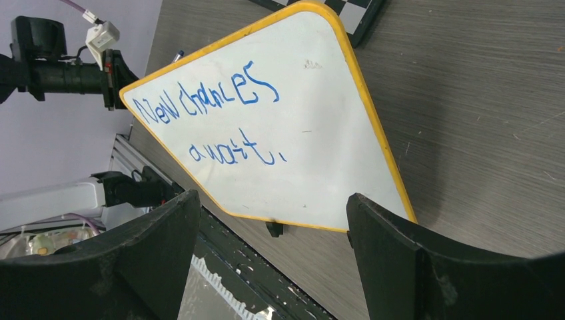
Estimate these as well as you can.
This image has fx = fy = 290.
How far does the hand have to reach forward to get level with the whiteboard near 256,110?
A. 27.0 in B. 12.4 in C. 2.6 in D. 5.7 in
D
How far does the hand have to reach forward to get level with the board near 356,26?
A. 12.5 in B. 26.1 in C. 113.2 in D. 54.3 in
A
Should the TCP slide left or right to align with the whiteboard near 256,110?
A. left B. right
A
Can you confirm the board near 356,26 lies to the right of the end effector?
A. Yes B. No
A
